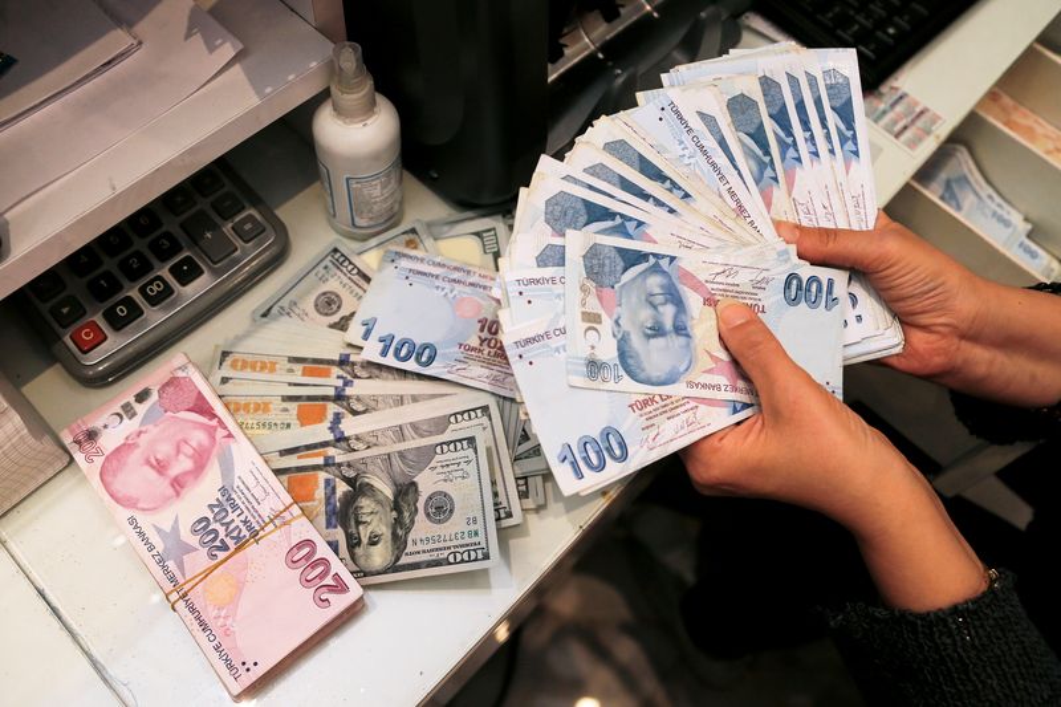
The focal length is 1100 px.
Prompt: depth of the pink banknote near <211, 523>
Response: 598 millimeters

Prompt: What's the depth of the us dollar banknote near <301, 368> in this frame?
Response: 660 millimeters

Prompt: From where this photo was taken, how far away is the calculator near <157, 275>?
Response: 660 millimeters

